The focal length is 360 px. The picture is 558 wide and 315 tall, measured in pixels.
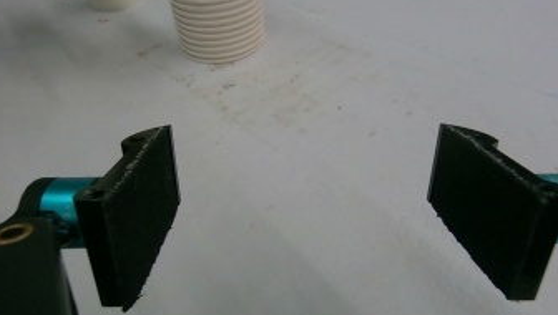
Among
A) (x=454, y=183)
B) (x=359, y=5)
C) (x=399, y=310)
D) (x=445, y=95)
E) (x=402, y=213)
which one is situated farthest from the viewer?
(x=359, y=5)

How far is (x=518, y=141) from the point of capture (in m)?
0.210

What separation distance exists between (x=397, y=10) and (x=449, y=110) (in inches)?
5.87

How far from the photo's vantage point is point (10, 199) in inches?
7.83

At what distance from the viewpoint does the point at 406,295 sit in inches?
5.90

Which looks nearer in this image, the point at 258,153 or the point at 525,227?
the point at 525,227

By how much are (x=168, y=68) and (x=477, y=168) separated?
0.825 ft

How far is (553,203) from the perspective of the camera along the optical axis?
69 mm

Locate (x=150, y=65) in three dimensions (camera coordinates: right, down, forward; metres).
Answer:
(-0.104, -0.075, 0.293)

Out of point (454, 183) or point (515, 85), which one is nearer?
point (454, 183)

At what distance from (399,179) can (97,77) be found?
0.240 metres

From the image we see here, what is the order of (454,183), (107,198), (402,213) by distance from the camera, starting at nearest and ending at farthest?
(107,198)
(454,183)
(402,213)

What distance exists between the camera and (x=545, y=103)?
0.232 meters

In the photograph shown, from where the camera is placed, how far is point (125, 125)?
0.789ft

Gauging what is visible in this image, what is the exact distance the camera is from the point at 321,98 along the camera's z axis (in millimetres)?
249

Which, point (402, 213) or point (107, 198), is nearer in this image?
point (107, 198)

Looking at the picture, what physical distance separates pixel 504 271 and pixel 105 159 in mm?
209

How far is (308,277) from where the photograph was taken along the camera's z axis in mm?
158

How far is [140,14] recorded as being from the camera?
365 mm

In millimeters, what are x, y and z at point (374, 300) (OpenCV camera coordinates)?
(40, 60, 149)

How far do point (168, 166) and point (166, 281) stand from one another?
75mm

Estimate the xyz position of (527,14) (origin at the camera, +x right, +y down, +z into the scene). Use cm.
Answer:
(21.8, -12.6, 32.0)

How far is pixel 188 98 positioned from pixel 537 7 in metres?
0.318
